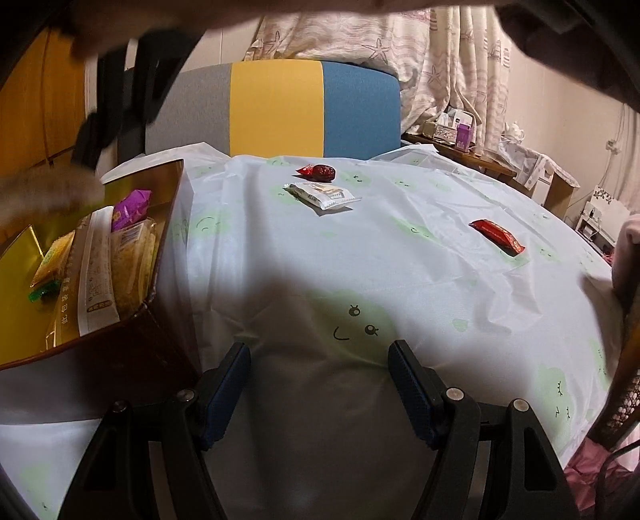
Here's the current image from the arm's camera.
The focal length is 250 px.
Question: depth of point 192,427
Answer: 6.0 centimetres

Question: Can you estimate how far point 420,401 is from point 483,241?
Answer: 25.1 centimetres

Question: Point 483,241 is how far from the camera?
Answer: 24.5 centimetres

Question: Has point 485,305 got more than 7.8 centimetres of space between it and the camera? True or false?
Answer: True

